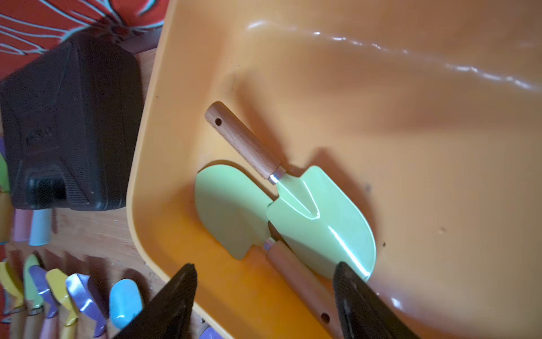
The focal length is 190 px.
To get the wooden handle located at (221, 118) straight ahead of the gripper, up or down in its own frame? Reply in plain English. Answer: To aim directly at the wooden handle located at (221, 118), the end effector must shift, in its own frame, up.
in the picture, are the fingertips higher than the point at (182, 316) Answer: Yes.
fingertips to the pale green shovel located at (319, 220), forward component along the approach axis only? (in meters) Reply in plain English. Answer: To be level with the pale green shovel located at (319, 220), the gripper must still advance 0.072 meters.
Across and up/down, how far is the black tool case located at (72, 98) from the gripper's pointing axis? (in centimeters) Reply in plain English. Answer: The alignment correction needed for the black tool case located at (72, 98) in the gripper's frame is 21.9 centimeters to the left and 5.6 centimeters up.
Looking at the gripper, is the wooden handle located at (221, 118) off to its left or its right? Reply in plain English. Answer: To bring the tool in line with the wooden handle located at (221, 118), nudge it left.
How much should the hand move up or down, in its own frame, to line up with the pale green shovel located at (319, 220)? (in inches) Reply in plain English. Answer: The TCP, moving up or down in the gripper frame to center on the pale green shovel located at (319, 220), needs to go 1.3 inches down.
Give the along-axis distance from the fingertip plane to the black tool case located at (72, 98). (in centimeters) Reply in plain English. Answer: For the fingertips to be even with the black tool case located at (72, 98), the arm must advance 15.8 centimeters.
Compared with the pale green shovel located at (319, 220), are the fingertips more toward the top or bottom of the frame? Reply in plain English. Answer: The fingertips are nearer the bottom of the frame than the pale green shovel located at (319, 220).
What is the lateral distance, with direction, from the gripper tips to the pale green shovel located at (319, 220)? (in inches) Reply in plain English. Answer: Taken left-right from the claw, the pale green shovel located at (319, 220) is located 1.9 inches to the right.
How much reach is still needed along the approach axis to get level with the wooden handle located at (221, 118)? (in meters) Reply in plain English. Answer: In the gripper's forward direction, the gap from the tips to the wooden handle located at (221, 118) measures 0.107 meters.
